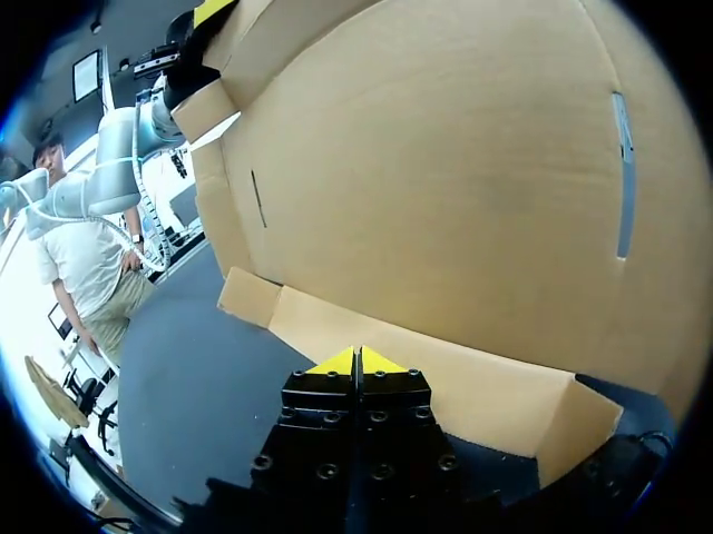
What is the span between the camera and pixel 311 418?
0.07 metres

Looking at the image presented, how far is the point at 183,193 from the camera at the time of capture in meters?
2.21

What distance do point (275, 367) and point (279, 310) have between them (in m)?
0.06

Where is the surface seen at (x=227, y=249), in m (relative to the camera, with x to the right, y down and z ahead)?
(-0.125, -0.017, 0.199)

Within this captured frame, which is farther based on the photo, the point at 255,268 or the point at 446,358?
the point at 255,268

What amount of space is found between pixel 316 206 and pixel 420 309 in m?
0.07

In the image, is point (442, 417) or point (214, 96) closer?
point (442, 417)

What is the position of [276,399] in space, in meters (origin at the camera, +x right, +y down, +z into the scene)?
(-0.045, 0.073, 0.108)

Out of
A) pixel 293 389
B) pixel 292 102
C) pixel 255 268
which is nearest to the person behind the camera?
pixel 293 389

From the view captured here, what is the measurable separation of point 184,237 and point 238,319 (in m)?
1.40

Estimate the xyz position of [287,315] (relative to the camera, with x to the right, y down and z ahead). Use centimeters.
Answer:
(-5.3, 3.6, 16.6)

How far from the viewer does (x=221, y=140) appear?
0.16 m

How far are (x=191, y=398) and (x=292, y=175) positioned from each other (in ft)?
0.57

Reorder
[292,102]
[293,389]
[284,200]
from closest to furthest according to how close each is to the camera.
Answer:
[293,389] → [292,102] → [284,200]

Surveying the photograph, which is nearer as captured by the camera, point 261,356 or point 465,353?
point 465,353

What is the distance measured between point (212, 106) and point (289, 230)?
0.374ft

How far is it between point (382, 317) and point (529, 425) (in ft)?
0.31

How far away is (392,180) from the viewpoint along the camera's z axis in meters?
0.08

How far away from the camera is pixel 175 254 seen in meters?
0.96

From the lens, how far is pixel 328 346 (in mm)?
134

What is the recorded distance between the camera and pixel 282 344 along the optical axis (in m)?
0.15

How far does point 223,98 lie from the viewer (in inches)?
4.48

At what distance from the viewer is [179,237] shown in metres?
1.09
